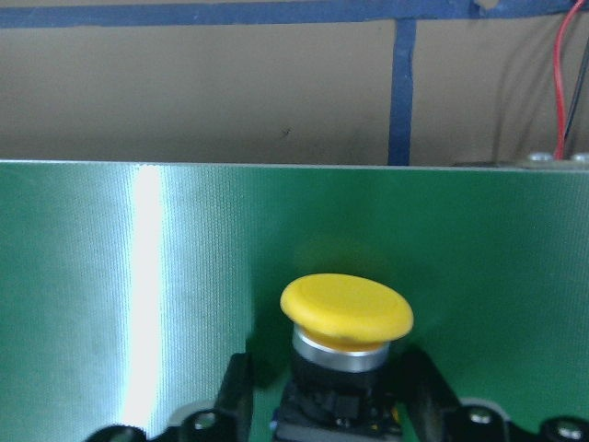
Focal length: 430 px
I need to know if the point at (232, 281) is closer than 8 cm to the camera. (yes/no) No.
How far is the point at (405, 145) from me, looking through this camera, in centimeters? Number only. 20.9
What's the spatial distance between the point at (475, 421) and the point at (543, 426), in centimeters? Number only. 1.5
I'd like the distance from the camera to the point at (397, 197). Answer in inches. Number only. 5.7
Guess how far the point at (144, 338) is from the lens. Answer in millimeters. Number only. 159
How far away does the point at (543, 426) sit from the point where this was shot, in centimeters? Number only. 10.2
